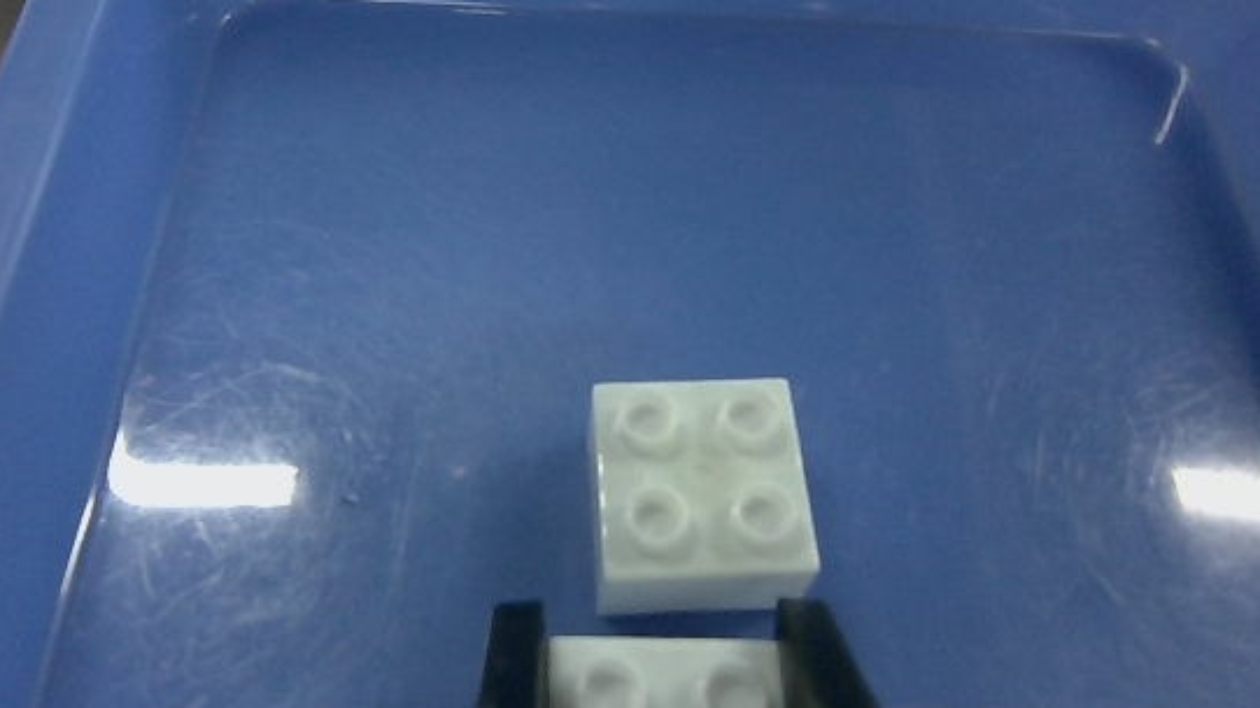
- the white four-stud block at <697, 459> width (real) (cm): 3.2
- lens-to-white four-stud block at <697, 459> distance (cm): 16.6
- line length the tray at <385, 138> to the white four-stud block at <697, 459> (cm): 10.0
